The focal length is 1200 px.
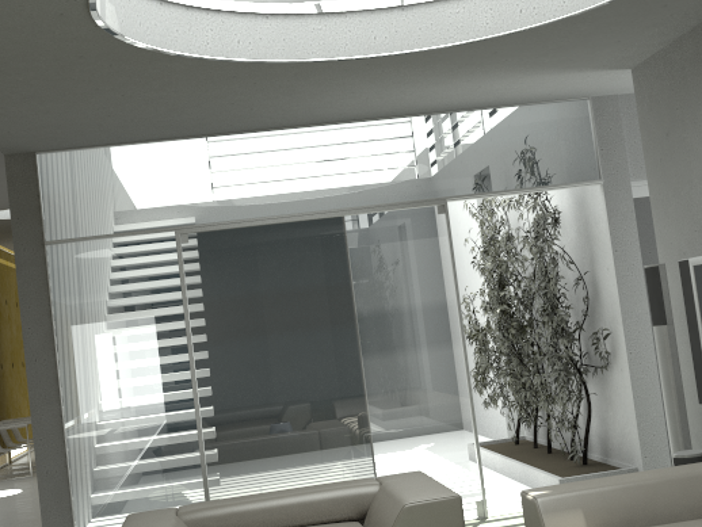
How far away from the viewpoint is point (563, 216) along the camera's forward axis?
9138 millimetres

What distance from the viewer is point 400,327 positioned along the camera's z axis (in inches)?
310

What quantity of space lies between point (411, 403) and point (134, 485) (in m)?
1.83

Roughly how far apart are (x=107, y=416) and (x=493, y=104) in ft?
10.6

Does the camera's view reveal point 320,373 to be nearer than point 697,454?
No

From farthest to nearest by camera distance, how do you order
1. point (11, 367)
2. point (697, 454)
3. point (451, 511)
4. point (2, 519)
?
point (11, 367), point (2, 519), point (697, 454), point (451, 511)

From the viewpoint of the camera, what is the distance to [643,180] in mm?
8296

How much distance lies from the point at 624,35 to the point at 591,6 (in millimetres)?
805

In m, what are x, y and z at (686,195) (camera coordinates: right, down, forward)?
(1.90, -0.38, 6.74)

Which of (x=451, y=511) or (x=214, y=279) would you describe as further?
(x=214, y=279)

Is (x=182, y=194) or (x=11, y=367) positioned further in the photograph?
(x=11, y=367)

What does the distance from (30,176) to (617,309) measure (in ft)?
13.0

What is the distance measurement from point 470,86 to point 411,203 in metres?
1.00

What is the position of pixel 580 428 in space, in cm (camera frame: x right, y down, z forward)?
(180, 129, 936)

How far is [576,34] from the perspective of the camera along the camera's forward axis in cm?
621

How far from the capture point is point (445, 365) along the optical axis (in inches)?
311

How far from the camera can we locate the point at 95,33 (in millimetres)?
5109

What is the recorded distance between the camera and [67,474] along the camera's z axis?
7629mm

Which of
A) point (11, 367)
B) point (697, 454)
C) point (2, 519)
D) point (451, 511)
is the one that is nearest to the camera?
point (451, 511)

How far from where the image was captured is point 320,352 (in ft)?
25.6

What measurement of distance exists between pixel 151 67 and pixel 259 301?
7.64ft

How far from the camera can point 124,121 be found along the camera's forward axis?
7.08 m

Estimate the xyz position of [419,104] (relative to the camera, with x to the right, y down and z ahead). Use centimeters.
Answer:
(44, -102, 770)
